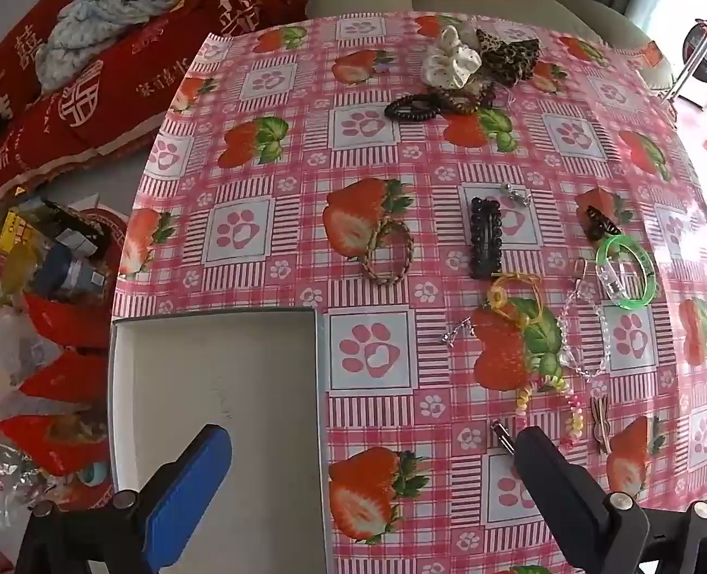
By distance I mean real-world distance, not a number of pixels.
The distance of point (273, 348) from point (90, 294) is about 19.9 in.
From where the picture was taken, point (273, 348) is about 10.9 in away.
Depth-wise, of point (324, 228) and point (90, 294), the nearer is point (324, 228).
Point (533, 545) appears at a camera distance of 7.9 in.
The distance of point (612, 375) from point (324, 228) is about 12.0 in.
